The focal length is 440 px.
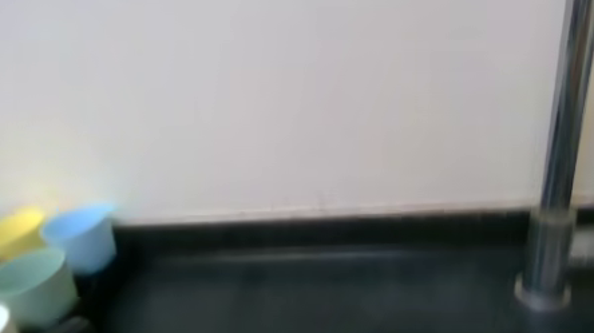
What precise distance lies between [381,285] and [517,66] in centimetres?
25.0

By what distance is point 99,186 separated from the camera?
0.550m

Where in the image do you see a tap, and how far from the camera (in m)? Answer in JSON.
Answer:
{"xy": [570, 130], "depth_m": 0.328}

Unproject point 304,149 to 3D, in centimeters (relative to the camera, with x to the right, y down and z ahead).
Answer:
(0.8, -1.8, 48.1)

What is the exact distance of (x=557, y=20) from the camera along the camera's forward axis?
390mm

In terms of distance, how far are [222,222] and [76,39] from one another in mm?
250

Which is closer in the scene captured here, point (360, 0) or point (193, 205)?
point (360, 0)

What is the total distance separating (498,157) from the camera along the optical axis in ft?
1.461

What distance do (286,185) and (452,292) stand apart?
0.211 metres

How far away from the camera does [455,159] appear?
0.455m

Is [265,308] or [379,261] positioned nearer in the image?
[265,308]

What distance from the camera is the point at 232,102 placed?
473 mm

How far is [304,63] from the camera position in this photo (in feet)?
1.454

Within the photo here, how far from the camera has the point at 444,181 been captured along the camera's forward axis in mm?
467

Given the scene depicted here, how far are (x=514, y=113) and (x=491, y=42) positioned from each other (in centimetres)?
7.4

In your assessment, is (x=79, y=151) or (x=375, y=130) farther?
(x=79, y=151)

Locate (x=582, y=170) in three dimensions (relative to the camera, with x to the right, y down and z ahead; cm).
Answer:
(29.7, 0.4, 44.3)

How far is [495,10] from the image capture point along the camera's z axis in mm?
395
